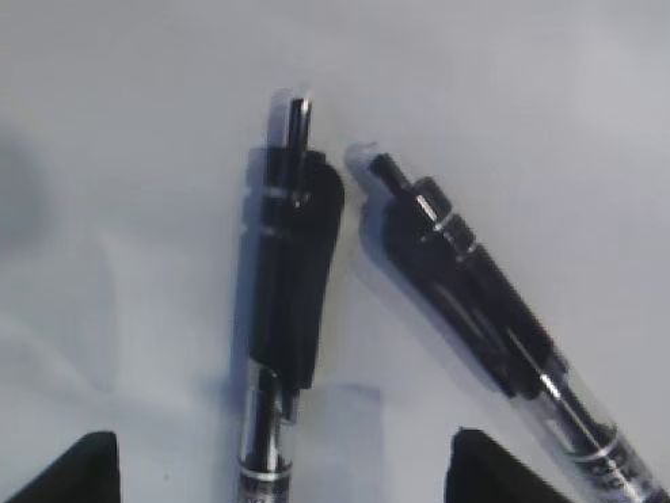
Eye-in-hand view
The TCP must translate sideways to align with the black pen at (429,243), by 28 millimeters to the right.
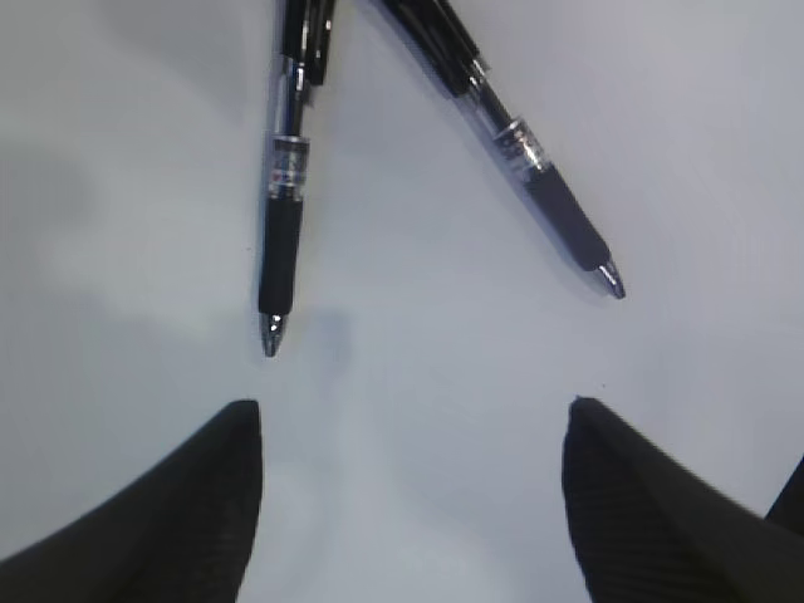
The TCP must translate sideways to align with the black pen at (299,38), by 33 millimeters to the left.
